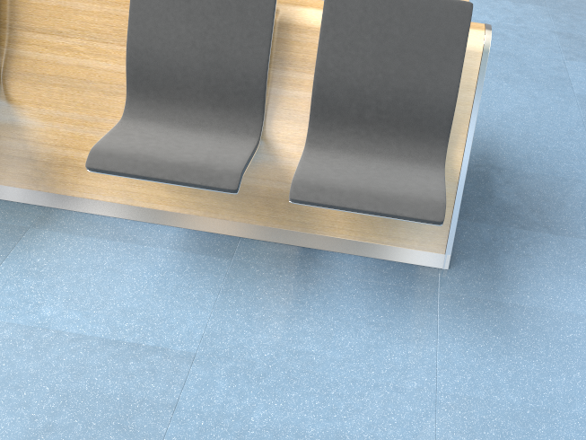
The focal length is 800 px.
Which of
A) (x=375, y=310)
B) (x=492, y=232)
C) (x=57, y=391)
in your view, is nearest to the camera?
(x=57, y=391)

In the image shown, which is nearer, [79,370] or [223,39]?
[79,370]

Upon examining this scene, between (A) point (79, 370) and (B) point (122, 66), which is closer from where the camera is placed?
(A) point (79, 370)

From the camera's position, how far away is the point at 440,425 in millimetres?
2257

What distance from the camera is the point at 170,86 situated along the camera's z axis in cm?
282

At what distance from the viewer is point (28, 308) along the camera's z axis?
2.55m

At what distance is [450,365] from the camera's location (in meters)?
2.47

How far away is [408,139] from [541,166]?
111 cm

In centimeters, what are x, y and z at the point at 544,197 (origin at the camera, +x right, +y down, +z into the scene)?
(108, -10, 338)

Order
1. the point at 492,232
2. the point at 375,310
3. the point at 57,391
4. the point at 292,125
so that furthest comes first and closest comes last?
the point at 492,232 → the point at 292,125 → the point at 375,310 → the point at 57,391

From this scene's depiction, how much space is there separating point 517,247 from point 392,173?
714mm

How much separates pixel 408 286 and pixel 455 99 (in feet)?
2.19

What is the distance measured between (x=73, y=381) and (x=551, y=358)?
1483 millimetres

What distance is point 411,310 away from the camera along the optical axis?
105 inches

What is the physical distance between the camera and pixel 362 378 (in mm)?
2392

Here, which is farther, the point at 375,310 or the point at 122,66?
the point at 122,66

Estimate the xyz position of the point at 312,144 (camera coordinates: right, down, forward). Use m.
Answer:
(0.07, -0.26, 2.78)

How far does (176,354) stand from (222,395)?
22 centimetres

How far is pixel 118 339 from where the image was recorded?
8.06ft

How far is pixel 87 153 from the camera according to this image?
2958 mm

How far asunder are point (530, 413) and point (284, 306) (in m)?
0.85

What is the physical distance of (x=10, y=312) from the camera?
253 cm

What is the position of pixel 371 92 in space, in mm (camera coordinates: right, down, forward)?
(269, -432, 2713)
